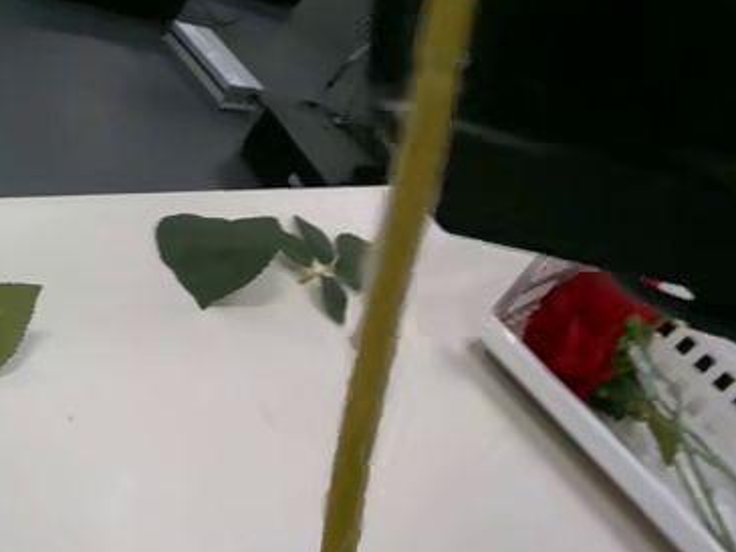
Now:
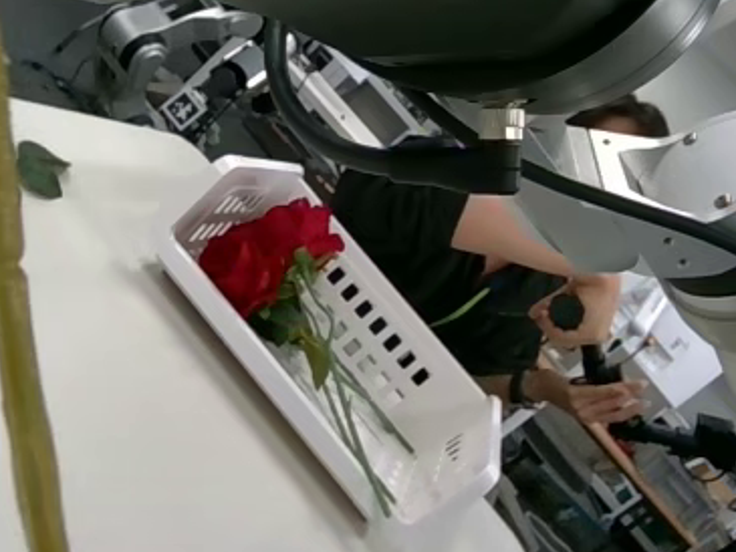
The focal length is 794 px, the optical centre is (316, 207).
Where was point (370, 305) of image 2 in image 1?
[710, 359]
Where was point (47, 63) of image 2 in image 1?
[321, 100]
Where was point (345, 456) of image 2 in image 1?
[714, 551]
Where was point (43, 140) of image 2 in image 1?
[354, 227]
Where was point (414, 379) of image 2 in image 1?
out of view
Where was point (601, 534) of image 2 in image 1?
out of view
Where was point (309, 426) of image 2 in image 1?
[668, 518]
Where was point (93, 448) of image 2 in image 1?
out of view
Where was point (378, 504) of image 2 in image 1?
out of view
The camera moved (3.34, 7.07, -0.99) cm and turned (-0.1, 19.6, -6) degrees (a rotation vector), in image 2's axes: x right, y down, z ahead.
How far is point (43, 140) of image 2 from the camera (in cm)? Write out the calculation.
Same point in image 1: (354, 227)
Lens distortion: small
With the camera's turn undone = (354, 227) rotated by (0.1, -19.6, 6) degrees = (74, 216)
Parallax in y = 216 - 140 = 76 px
Pixels from centre = 216 - 207 = 9 px
Depth = (focal length × move down - pixels from centre × move ahead) / parallax = (794 × 7.07 - 9 × (-0.99)) / 76 = (5613.58 - (-8.91)) / 76 = 5622.49 / 76 = 74.0 cm
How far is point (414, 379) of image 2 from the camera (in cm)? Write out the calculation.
Same point in image 1: out of view, so can't triangulate
Depth ≈ 90.5 cm
